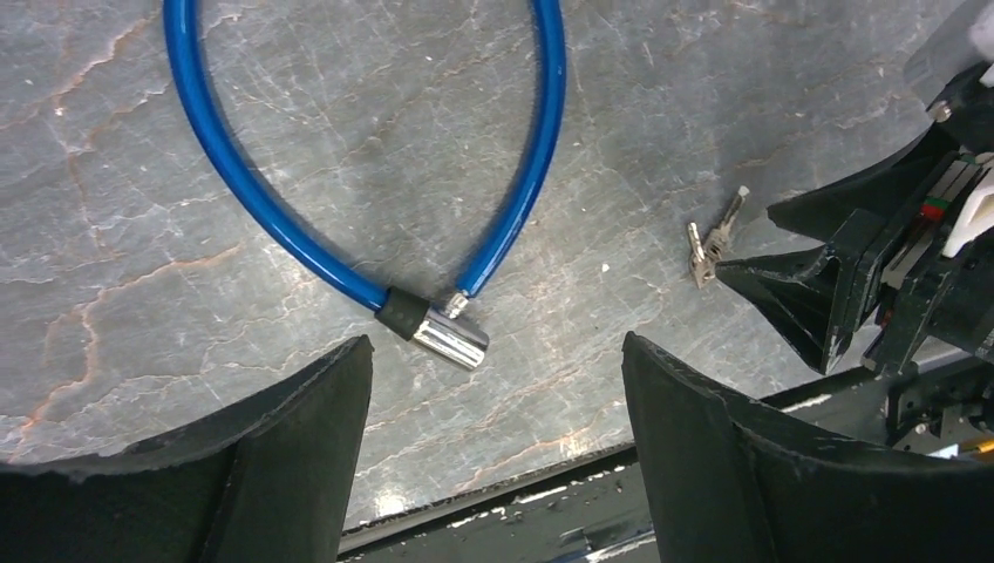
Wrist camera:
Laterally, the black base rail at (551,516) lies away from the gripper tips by 3.3cm to the right.
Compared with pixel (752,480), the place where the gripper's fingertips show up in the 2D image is higher.
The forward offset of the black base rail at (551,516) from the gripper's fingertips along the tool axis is 1.5cm.
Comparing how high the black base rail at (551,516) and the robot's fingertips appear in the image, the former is lower.
